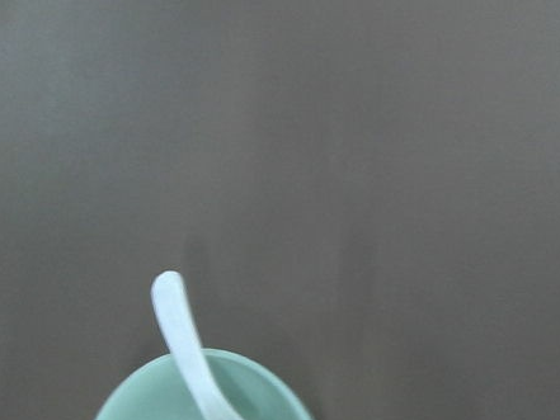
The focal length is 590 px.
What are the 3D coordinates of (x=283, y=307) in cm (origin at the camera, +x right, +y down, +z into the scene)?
(0.2, 5.9, 34.9)

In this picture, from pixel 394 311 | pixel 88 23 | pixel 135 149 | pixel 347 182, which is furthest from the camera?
pixel 88 23

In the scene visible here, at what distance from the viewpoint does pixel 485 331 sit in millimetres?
302

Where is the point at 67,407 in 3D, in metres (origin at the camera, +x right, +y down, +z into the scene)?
(-0.137, 0.129, 0.386)

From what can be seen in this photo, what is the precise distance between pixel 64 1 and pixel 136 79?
0.377 ft

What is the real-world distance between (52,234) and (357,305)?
0.765 ft

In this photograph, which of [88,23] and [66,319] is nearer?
[66,319]

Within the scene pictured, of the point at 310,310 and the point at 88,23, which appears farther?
the point at 88,23

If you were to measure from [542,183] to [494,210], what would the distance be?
2.9cm

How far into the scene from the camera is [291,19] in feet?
1.349

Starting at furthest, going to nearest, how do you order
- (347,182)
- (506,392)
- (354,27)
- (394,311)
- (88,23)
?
(88,23) → (354,27) → (347,182) → (394,311) → (506,392)

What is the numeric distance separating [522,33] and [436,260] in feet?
0.479

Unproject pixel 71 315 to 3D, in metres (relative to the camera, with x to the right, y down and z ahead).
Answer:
(-0.141, 0.072, 0.407)

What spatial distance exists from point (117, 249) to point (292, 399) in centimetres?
18.7

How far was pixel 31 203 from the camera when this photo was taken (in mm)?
451

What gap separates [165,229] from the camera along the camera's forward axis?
1.308 ft

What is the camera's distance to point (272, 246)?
36.5 cm

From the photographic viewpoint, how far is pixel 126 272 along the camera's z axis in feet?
1.314

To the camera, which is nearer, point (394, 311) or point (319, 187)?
point (394, 311)

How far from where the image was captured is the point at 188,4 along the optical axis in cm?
45.1

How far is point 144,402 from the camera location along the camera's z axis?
323 millimetres

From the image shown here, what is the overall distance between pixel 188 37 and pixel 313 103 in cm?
11.9

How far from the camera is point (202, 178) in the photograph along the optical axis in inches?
15.74
